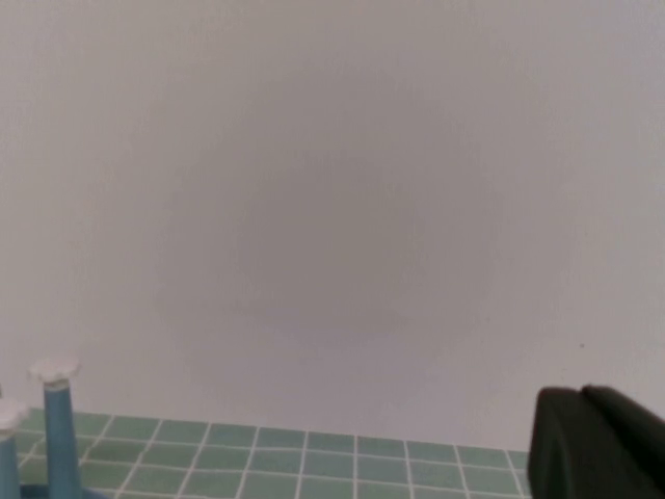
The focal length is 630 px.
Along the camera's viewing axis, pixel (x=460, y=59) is 524 millimetres out.
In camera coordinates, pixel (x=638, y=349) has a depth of 584 millimetres.
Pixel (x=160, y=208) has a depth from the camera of 581 millimetres.
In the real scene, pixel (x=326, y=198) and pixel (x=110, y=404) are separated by 306 millimetres, point to point.
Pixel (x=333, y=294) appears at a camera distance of 591 millimetres.
